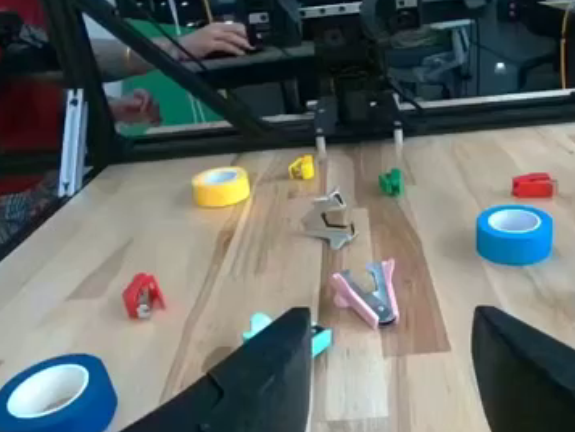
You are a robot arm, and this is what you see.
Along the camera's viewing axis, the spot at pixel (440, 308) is 36.2 centimeters out.
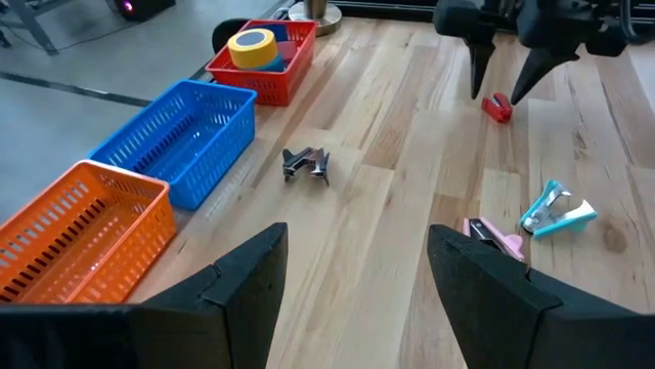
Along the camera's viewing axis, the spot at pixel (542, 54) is 35.8 centimeters out.
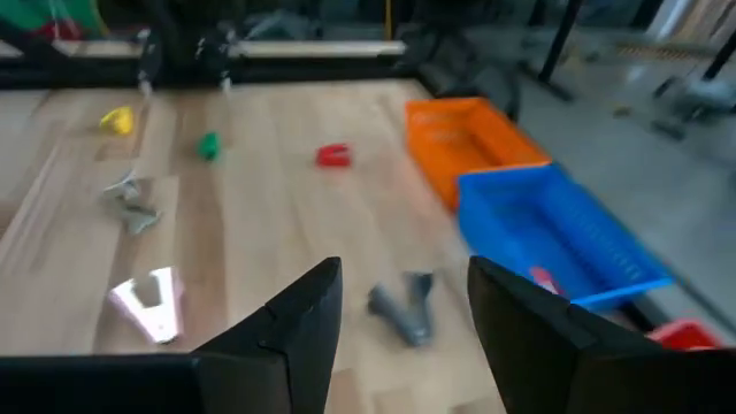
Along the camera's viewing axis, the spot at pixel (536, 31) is 392.0 centimeters out.
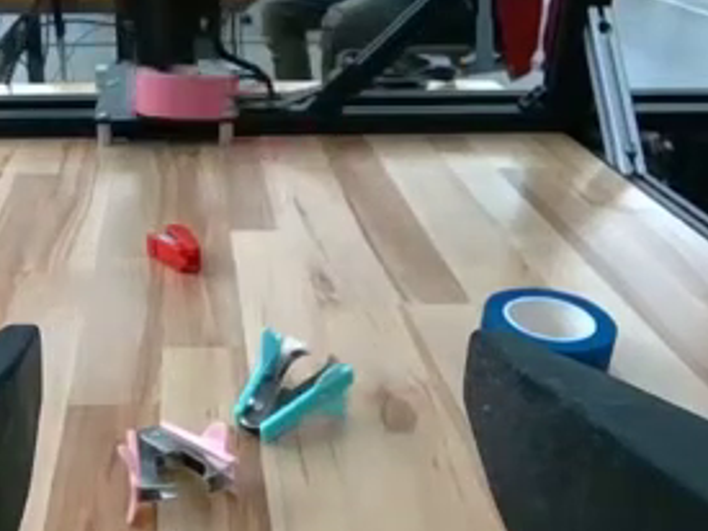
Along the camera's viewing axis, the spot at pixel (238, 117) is 73.2 centimeters out.
